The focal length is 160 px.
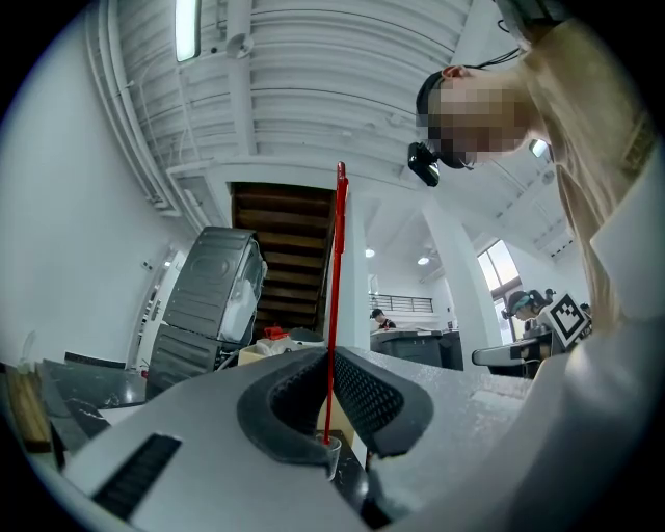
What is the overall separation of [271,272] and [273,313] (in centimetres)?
86.7

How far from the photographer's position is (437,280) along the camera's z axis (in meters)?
5.653

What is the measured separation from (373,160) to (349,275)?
1.319 meters

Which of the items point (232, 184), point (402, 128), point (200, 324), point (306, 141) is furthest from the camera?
point (232, 184)

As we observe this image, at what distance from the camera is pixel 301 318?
271.3 centimetres

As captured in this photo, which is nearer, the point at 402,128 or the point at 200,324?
the point at 200,324

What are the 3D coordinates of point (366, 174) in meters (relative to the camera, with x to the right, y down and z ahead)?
(0.341, -0.946, 1.426)

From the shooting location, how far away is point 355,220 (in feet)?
4.497

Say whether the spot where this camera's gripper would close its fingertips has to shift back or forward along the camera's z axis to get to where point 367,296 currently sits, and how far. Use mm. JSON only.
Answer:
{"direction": "forward", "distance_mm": 911}

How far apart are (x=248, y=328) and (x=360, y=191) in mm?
1703

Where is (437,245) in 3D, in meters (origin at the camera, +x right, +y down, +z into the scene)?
(1.043, -0.218, 1.375)

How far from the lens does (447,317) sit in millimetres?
4969

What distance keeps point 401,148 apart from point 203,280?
216.9 cm

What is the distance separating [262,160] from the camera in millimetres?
1300

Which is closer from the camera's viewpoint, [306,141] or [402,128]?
[402,128]

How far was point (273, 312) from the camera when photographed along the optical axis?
267.7 cm

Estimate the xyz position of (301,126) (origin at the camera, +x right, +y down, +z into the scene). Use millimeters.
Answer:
(-297, -1384, 1212)

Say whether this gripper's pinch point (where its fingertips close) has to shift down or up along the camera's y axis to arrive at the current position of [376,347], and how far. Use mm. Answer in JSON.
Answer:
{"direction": "down", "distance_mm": 531}

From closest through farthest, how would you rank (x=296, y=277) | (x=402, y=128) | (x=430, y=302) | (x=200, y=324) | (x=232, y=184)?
1. (x=200, y=324)
2. (x=402, y=128)
3. (x=232, y=184)
4. (x=296, y=277)
5. (x=430, y=302)

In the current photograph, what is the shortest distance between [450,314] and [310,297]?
5600 millimetres

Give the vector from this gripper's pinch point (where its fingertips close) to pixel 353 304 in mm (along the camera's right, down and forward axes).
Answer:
(133, 191, 898)

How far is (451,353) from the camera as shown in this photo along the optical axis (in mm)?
1131

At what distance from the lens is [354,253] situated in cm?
118.7

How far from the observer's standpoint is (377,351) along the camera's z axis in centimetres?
103.8

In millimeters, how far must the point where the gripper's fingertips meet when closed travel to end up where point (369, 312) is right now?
919

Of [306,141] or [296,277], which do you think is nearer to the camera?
[306,141]

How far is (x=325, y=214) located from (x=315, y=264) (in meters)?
0.689
